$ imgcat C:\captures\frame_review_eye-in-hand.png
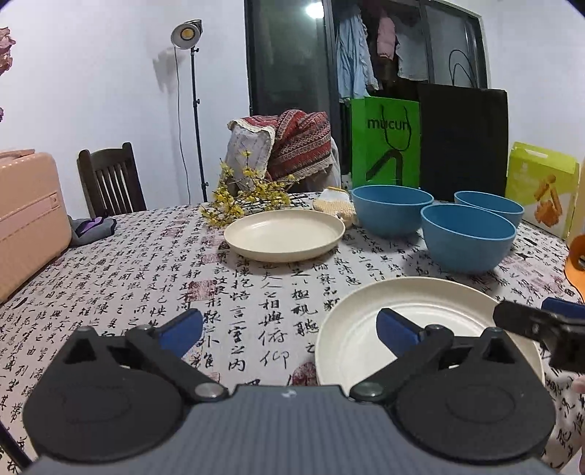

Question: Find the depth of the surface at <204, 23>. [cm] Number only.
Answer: 145.3

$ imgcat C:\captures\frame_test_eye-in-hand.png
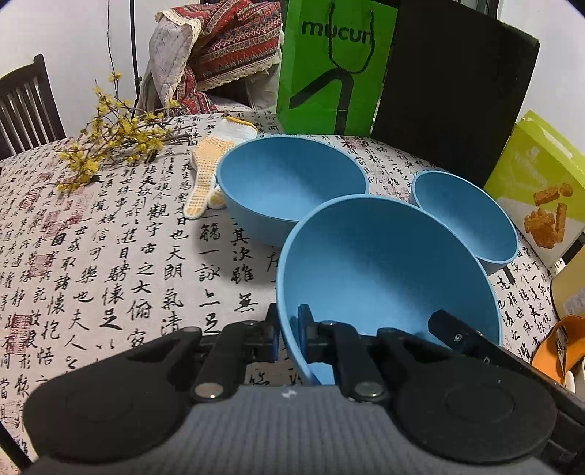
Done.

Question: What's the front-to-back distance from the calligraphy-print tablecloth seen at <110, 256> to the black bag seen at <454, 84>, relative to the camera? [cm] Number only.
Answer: 9.9

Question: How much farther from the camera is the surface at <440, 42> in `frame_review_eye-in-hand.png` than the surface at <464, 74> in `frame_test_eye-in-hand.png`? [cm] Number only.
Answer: 146.4

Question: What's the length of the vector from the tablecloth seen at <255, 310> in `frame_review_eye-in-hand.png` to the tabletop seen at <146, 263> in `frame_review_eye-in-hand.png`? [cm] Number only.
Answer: 24.2

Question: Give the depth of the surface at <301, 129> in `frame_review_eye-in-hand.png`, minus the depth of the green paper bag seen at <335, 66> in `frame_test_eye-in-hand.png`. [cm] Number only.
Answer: 77.8

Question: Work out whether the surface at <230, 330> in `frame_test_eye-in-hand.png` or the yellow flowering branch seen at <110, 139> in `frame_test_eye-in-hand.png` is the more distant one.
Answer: yellow flowering branch seen at <110, 139> in `frame_test_eye-in-hand.png`

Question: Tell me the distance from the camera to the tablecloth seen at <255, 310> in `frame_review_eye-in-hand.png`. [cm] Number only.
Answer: 29.8

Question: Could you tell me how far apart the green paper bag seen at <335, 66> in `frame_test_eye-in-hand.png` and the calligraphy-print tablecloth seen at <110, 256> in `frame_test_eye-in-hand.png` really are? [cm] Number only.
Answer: 43.6

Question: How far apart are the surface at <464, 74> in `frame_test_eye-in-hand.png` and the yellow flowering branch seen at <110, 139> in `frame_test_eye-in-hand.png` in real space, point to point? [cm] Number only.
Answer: 60.7

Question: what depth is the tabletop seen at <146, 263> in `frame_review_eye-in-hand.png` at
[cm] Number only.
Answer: 41.8

